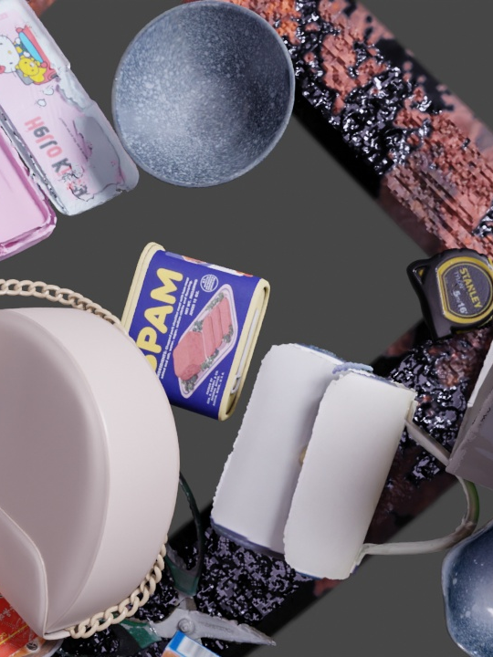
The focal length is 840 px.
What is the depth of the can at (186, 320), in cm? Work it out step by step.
Endpoints: (221, 266), (175, 405)
Real span ≈ 11.1 cm
Span in the image = √((221 − 175)² + (405 − 266)²) = 146 px
Distance = focal length × real span ÷ span in the image = 840 × 11.1 ÷ 146 = 63.9 cm
